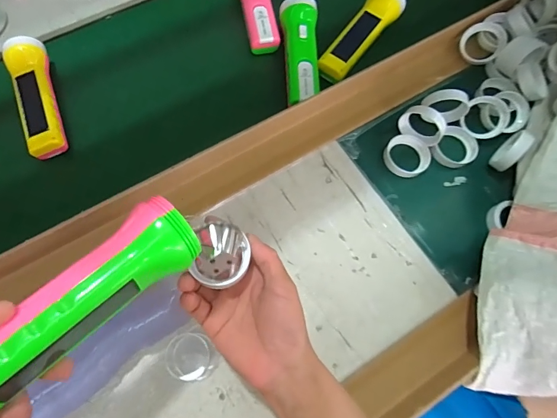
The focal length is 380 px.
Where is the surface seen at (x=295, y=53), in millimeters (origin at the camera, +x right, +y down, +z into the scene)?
(22, -213, 511)

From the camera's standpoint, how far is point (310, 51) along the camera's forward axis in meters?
0.52

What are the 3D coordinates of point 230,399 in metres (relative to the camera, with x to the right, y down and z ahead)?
(-0.051, 0.193, 0.387)

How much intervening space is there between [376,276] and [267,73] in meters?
0.32

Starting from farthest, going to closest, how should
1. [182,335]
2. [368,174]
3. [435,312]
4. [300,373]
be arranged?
[368,174] → [435,312] → [182,335] → [300,373]

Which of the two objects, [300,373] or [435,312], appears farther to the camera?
[435,312]

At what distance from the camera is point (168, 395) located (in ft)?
1.24

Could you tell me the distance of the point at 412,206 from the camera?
0.49 m

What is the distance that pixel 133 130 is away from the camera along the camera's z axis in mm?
485

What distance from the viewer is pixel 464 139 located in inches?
20.56

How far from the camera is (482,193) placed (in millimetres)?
511

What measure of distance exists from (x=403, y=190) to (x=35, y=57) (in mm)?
506

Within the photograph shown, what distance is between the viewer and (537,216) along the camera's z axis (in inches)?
17.96

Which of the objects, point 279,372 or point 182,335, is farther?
point 182,335

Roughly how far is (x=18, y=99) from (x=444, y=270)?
563mm

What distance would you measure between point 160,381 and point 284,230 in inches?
8.30

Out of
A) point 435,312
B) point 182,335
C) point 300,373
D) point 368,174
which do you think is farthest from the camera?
point 368,174

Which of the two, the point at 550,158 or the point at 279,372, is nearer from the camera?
the point at 279,372

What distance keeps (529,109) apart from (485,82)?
0.07 metres

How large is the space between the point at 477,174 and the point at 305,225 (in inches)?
9.43

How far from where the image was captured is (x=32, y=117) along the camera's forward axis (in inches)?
16.99

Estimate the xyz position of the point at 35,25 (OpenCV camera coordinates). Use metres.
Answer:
(-0.364, -0.275, 0.514)

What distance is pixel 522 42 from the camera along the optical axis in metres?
0.53
